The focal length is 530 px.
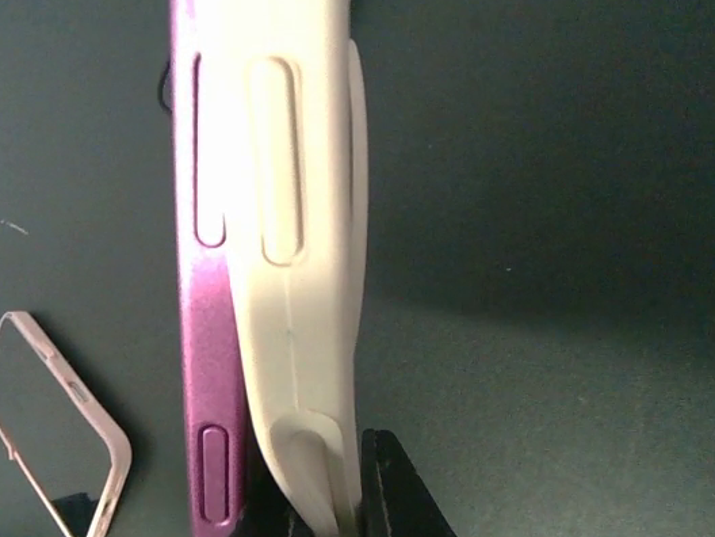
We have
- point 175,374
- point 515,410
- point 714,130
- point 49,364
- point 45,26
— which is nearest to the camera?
point 714,130

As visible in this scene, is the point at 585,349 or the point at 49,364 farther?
the point at 49,364

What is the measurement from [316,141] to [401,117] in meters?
0.155

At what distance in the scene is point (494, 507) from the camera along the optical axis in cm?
17.3

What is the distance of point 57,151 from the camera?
32.8 centimetres

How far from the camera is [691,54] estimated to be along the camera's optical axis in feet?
0.497

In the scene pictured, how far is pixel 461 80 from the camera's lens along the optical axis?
0.186 metres

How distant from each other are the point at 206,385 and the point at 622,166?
5.56 inches

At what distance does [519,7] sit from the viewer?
17.7cm

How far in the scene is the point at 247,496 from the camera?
2.64 inches

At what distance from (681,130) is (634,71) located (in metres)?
0.022

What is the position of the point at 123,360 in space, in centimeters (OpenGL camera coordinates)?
(-12.8, -5.0, -28.0)

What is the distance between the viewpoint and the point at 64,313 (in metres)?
0.314

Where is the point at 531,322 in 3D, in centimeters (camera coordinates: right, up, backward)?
(5.4, -1.7, -17.0)

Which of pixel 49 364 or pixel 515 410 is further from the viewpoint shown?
pixel 49 364

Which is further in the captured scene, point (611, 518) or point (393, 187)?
point (393, 187)

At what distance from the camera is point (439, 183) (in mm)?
189

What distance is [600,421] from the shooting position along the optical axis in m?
0.158

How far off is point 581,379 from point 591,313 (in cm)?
2.0

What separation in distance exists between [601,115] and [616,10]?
0.031 m

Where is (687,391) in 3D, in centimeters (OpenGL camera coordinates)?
(8.9, -3.3, -14.8)

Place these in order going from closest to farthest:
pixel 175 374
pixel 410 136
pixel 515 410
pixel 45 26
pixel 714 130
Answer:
1. pixel 714 130
2. pixel 515 410
3. pixel 410 136
4. pixel 175 374
5. pixel 45 26

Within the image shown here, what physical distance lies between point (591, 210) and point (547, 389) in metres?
0.056
